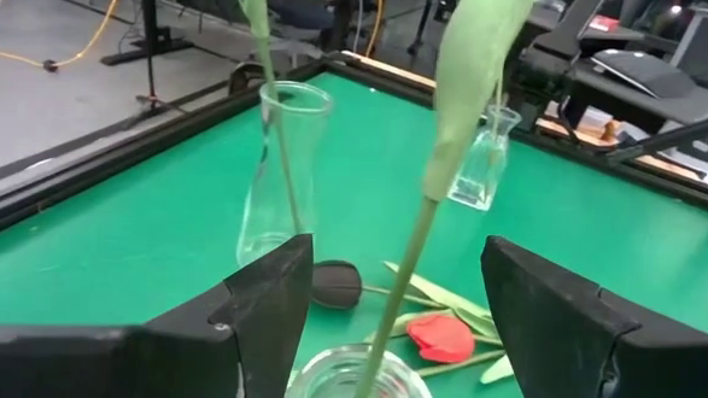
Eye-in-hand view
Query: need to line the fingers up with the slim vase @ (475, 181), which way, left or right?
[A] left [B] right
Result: [B] right
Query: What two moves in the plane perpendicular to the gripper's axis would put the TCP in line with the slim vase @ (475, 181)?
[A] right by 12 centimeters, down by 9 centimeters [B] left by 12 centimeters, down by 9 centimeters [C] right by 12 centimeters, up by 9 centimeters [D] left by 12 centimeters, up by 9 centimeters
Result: [A] right by 12 centimeters, down by 9 centimeters
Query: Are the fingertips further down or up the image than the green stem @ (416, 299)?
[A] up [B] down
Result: [A] up
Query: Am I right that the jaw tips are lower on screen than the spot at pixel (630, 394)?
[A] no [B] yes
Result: [A] no
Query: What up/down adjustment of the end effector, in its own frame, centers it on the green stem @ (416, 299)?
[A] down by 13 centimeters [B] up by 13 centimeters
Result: [A] down by 13 centimeters
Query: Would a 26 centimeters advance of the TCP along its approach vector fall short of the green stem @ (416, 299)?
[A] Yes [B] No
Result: [B] No
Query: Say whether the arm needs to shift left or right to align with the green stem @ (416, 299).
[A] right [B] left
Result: [A] right
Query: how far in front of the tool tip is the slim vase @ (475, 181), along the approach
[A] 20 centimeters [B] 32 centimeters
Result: [B] 32 centimeters
